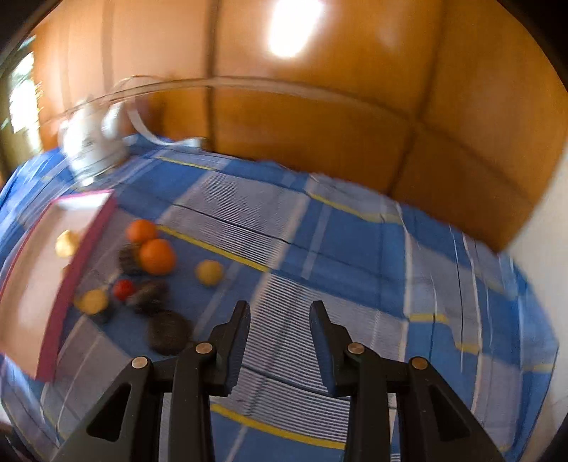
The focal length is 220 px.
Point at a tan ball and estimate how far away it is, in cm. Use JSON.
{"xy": [209, 272], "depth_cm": 21.9}
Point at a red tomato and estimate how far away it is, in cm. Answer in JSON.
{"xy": [123, 289], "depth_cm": 18.6}
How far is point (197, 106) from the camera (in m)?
0.37
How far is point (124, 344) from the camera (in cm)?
16.6
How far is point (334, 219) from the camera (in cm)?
31.7
